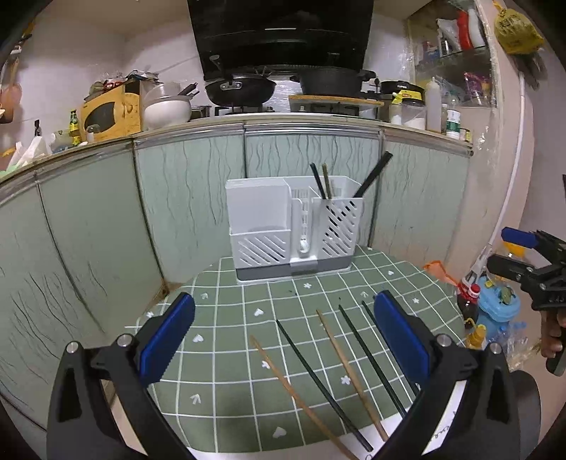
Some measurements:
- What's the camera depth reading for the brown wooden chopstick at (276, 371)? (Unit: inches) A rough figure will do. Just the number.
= 10
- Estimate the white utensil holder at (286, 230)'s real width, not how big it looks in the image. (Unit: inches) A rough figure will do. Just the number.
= 9
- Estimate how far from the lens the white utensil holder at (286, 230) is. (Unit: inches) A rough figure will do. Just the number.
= 15
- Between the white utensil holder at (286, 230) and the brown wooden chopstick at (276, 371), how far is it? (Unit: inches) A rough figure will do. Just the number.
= 9
